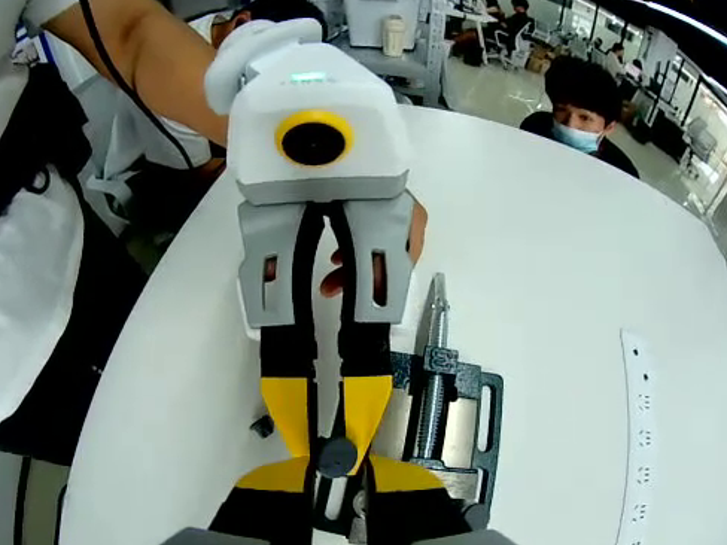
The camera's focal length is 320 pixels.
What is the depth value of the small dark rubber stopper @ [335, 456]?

11.1 cm

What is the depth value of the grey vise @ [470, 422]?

21.0 cm

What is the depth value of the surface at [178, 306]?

29.4 cm

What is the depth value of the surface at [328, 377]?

25.4 cm

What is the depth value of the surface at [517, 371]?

25.8 cm

